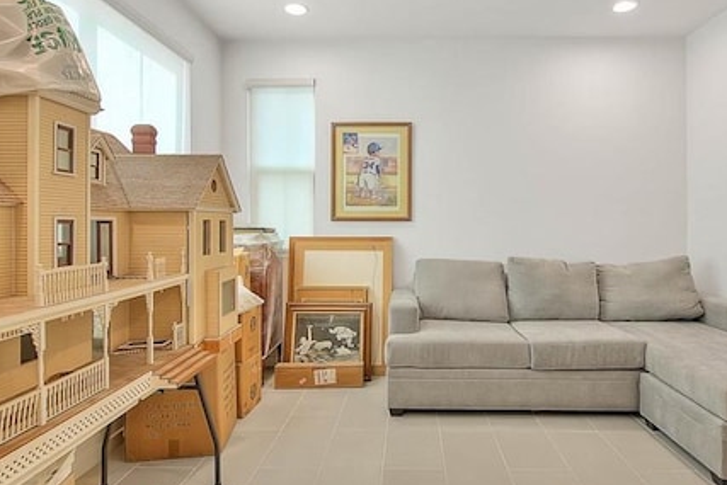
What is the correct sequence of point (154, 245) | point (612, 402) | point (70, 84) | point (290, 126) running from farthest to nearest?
point (290, 126) → point (612, 402) → point (154, 245) → point (70, 84)

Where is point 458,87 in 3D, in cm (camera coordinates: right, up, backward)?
(83, 134, -383)

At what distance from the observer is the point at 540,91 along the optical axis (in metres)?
3.75

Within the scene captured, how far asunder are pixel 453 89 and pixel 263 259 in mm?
2108

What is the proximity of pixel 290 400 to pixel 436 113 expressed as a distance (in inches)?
99.5

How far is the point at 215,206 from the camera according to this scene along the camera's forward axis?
7.54ft

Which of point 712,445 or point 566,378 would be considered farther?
point 566,378

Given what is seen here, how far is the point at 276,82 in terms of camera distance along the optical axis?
157 inches

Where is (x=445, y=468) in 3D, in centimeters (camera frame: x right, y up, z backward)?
(42, -112, -234)

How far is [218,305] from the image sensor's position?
2.26m

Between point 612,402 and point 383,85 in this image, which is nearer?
point 612,402

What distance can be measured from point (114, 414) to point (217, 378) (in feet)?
3.51

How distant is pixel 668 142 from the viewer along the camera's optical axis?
3.68 metres

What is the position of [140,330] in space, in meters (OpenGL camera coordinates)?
(-0.93, -0.37, -2.09)

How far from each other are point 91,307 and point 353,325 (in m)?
2.49

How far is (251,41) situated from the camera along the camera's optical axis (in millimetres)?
3995

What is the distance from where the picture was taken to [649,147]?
3.69 metres

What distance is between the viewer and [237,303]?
2691 millimetres

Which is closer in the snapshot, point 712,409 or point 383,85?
point 712,409

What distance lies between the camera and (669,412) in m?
2.43

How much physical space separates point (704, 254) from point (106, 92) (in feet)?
14.3

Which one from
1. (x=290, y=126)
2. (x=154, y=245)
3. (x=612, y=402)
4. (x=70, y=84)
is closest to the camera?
(x=70, y=84)

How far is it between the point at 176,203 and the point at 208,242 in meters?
0.29
